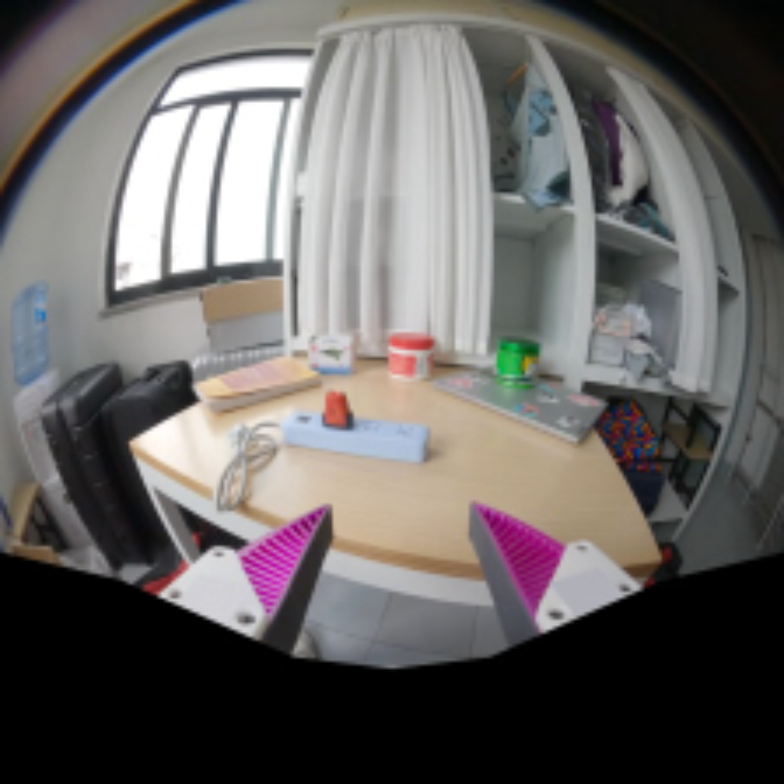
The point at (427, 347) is 7.4 cm above the table.
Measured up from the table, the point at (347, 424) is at 3.8 cm.
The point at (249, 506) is 0.0 cm above the table.
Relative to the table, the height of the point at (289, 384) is 2.0 cm.
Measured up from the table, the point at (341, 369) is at 1.6 cm.
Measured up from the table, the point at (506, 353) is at 8.2 cm.
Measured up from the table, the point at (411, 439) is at 3.1 cm.
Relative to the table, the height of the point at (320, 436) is 2.2 cm.
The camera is 20.5 cm above the table.
